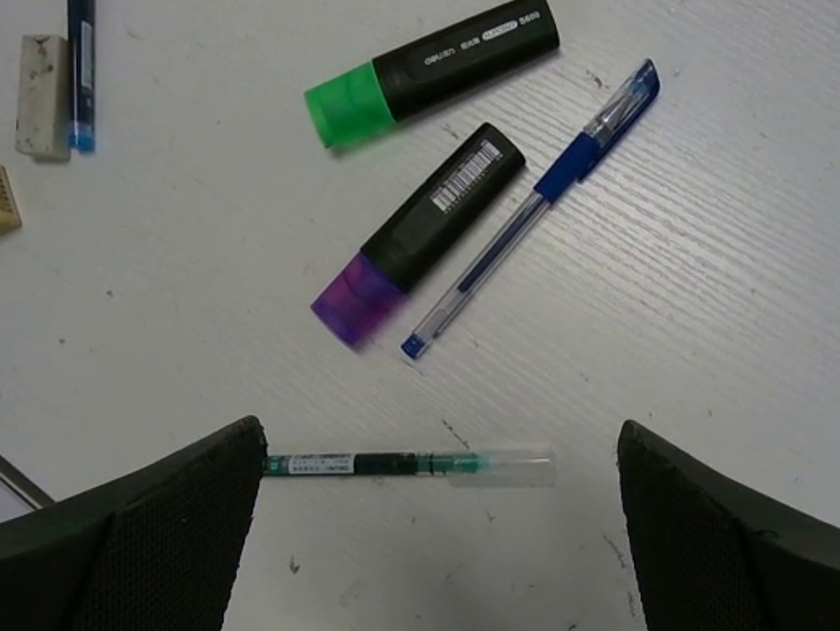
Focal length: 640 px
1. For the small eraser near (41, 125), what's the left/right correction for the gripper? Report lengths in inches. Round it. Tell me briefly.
Approximately 8 inches left.
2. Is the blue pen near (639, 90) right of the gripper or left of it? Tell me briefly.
I'm going with right.
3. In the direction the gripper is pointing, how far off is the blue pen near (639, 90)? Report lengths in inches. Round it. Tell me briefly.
6 inches forward.
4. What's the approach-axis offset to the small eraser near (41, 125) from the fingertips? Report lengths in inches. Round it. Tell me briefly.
Something like 7 inches.
